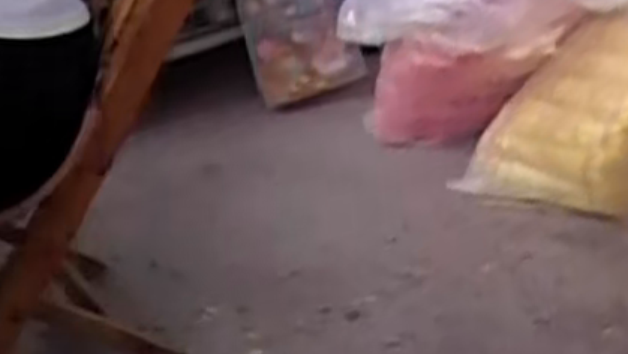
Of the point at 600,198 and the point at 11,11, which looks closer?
the point at 11,11

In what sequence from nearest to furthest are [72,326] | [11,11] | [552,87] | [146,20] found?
[11,11] < [146,20] < [72,326] < [552,87]

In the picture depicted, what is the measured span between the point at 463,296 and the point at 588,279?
165 mm

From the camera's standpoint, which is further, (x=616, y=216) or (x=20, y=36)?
(x=616, y=216)

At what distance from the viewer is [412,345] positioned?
1378 millimetres

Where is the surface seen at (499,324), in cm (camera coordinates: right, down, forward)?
(22.7, 18.1, 140.0)

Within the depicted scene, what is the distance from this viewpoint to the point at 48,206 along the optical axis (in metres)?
1.10

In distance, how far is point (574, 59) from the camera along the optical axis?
158.7 cm

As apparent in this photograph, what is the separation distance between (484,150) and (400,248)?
20.8 centimetres

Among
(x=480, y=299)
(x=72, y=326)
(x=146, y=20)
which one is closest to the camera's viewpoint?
(x=146, y=20)

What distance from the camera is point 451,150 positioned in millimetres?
1679

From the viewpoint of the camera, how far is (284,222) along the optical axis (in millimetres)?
1600

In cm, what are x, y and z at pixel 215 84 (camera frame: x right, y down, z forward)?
(-15.7, -14.6, 179.2)

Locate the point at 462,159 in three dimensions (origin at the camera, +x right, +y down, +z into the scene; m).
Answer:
(0.218, -0.025, 1.675)

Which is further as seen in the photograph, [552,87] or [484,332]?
[552,87]

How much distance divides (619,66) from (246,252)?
1.808 feet

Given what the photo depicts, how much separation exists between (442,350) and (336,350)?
127 mm

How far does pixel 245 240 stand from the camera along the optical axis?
1.57 metres

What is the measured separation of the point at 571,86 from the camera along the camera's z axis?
156.6 centimetres

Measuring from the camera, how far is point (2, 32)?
1.04 m

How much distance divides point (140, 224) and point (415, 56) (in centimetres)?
44.3

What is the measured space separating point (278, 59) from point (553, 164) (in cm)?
46.0

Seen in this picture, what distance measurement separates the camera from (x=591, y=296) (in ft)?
4.73
